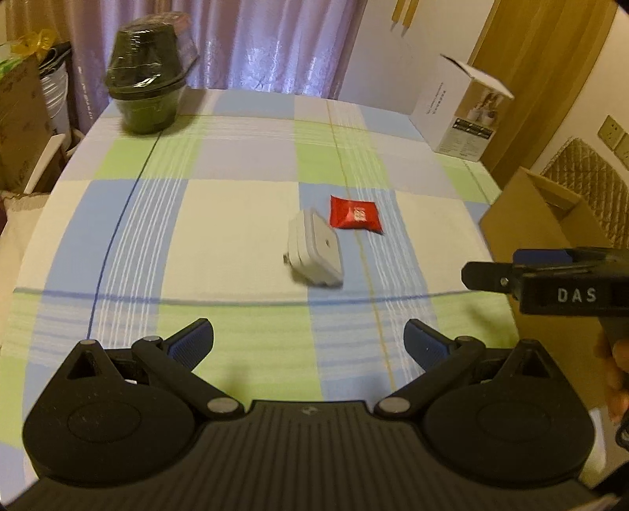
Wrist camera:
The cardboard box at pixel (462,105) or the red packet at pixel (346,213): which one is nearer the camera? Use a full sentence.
Measured from the camera, the closer of the cardboard box at pixel (462,105) and the red packet at pixel (346,213) is the red packet.
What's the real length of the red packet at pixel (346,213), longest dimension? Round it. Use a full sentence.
From one end to the other, the red packet at pixel (346,213) is roughly 6 cm.
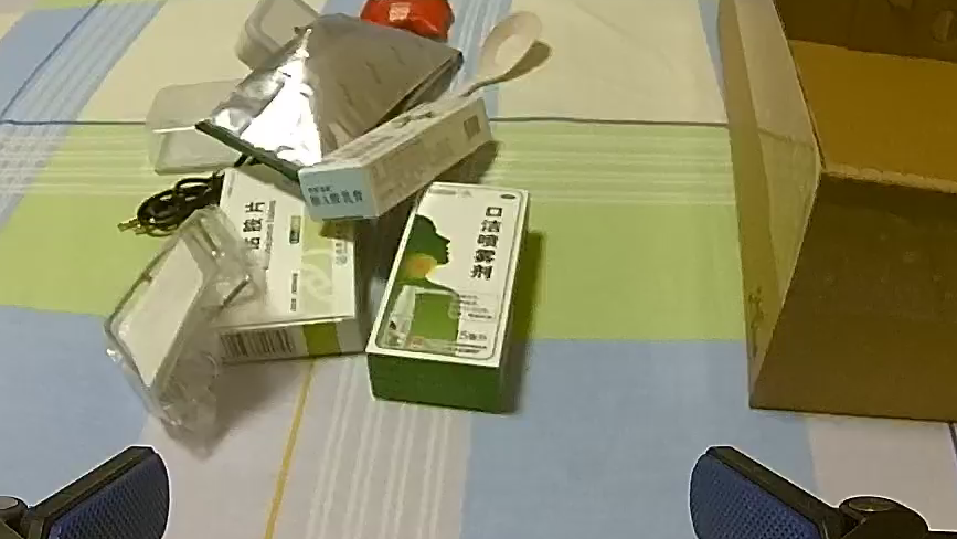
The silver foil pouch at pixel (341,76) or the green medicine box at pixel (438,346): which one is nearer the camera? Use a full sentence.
Measured from the camera, the closer of the silver foil pouch at pixel (341,76) and the green medicine box at pixel (438,346) is the green medicine box.
